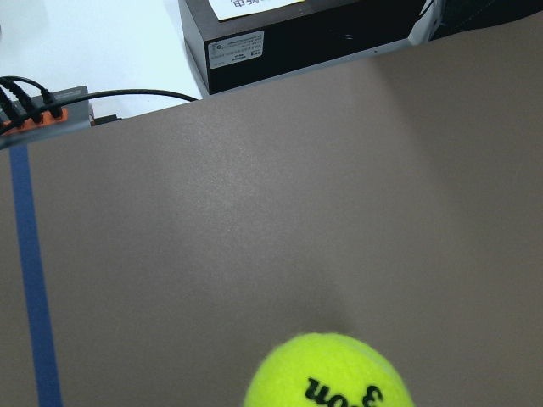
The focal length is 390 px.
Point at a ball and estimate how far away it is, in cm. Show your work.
Pixel: (317, 369)
Endpoints: (258, 370), (394, 370)
Size in the image = 394 - 258 = 136 px
Physical size ~ 5.5 cm
Depth = focal length * physical size / size in the image = 390 * 5.5 / 136 = 15.8 cm
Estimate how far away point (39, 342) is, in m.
0.20
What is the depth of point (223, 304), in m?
0.21
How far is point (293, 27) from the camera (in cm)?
34.3
